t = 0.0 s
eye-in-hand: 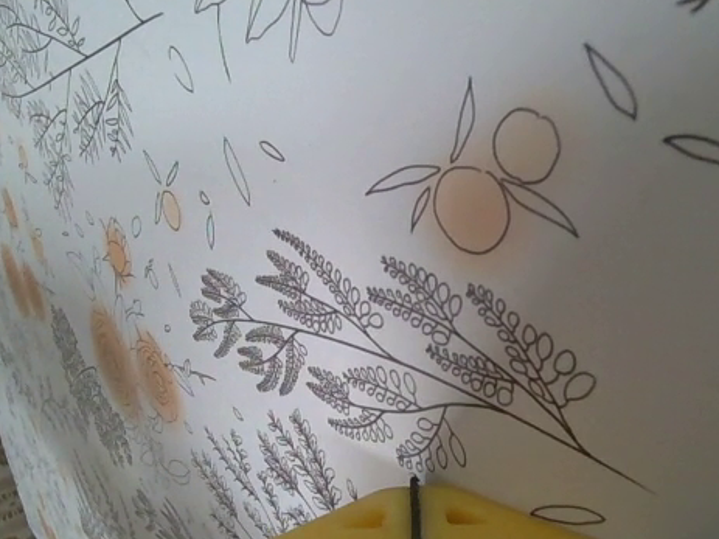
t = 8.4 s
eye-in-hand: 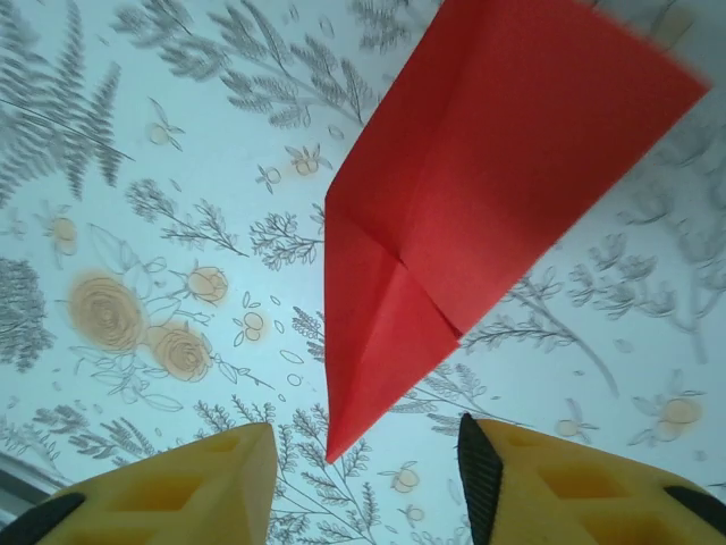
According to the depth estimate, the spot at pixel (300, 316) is 192 millimeters from the camera.
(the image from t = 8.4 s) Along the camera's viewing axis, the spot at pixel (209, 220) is 188 millimeters out.
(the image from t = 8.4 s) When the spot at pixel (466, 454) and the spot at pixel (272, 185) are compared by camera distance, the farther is the spot at pixel (272, 185).
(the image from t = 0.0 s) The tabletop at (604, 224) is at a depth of 58 millimeters.
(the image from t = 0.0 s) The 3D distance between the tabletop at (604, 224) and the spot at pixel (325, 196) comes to 46 millimeters.
